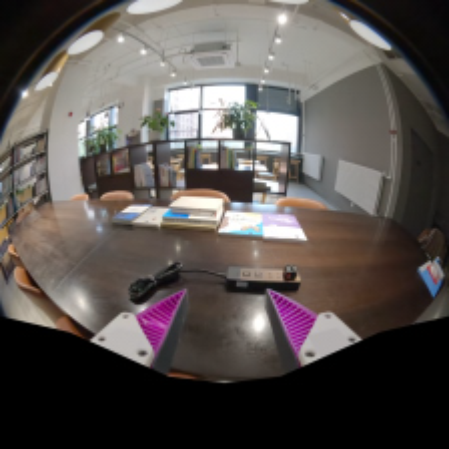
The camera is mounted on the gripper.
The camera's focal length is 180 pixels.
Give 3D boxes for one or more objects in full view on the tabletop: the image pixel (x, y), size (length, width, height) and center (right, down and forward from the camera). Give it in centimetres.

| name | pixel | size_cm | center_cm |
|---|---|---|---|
| black power strip | [237, 277] | [20.6, 5.8, 4.9] | [11.0, 15.3, 47.2] |

